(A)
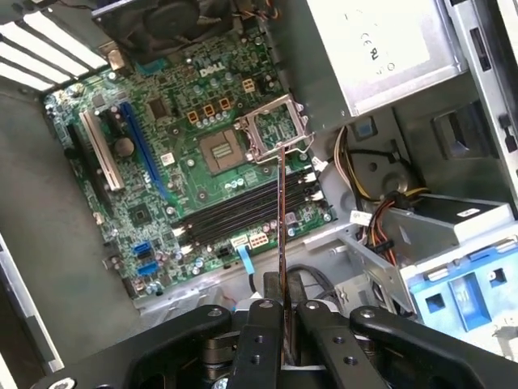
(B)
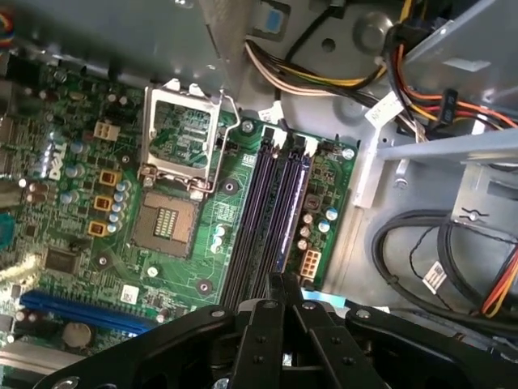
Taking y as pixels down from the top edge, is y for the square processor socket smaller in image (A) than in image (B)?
yes
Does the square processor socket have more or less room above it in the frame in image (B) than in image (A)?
more
